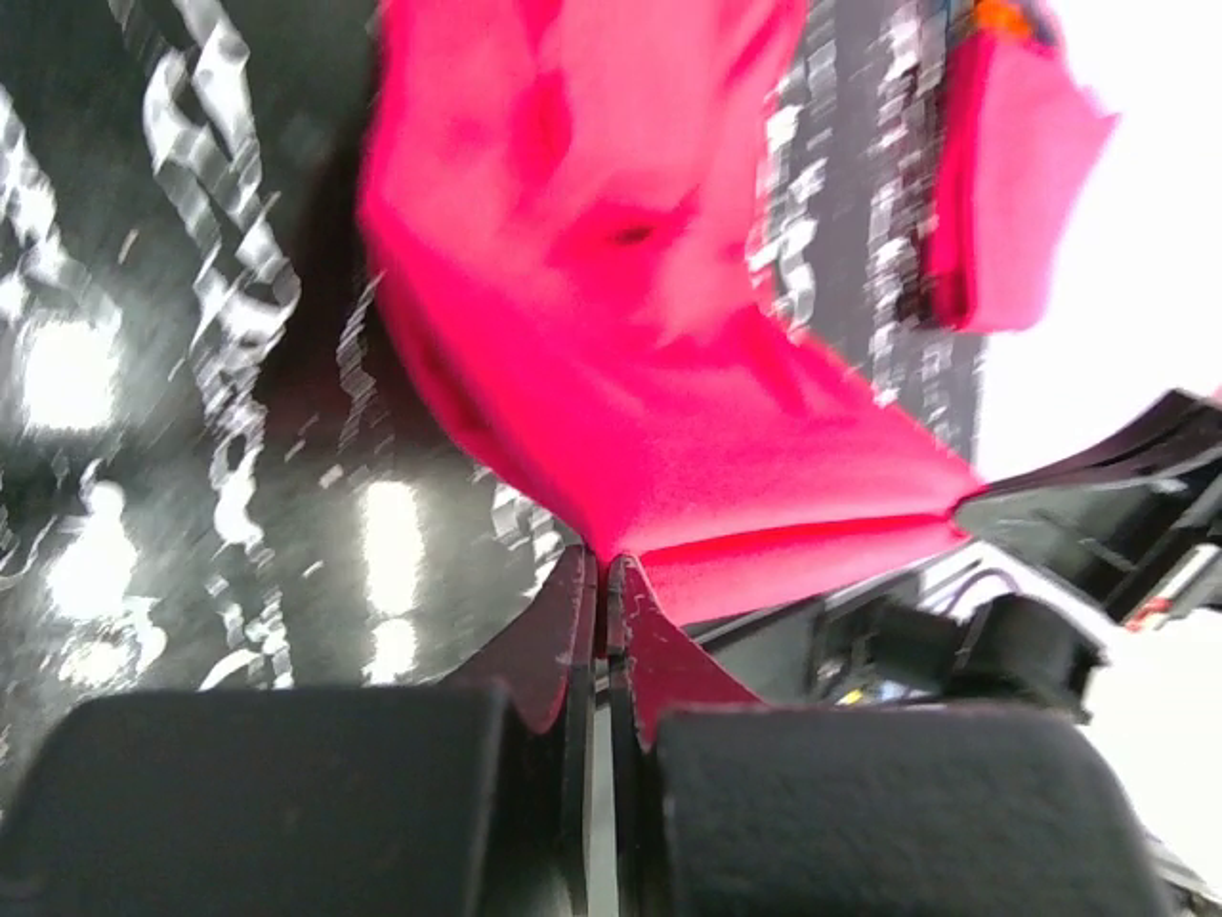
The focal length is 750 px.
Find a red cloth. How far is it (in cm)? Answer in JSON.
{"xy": [1028, 134], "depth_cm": 60.0}
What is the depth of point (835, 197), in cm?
46.5
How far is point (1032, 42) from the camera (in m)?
0.587
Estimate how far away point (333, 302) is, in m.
0.230
